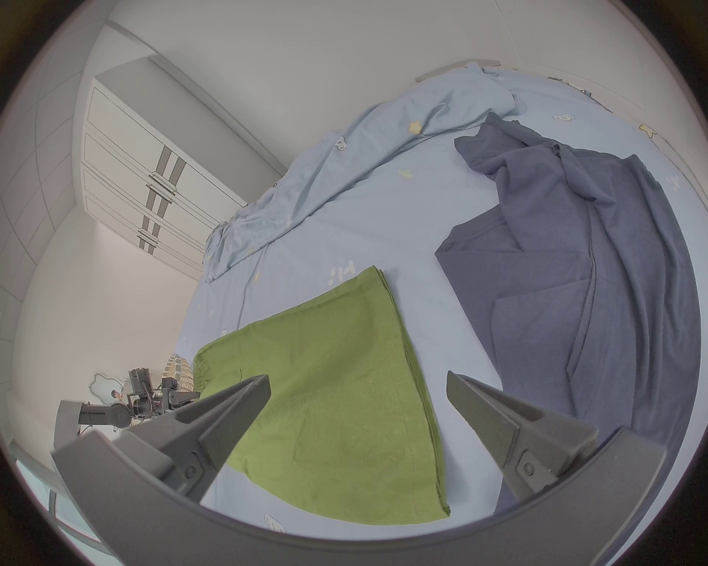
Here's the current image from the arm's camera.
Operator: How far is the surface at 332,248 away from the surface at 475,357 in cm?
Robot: 28 centimetres
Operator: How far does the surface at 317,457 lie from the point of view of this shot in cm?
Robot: 16 centimetres
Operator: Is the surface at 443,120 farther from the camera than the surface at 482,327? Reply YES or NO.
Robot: YES
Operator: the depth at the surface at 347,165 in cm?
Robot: 41 centimetres
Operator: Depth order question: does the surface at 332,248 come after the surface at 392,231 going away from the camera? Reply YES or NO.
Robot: YES
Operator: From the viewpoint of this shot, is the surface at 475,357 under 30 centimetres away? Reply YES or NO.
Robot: YES
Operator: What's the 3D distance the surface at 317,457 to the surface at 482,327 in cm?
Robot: 22 centimetres
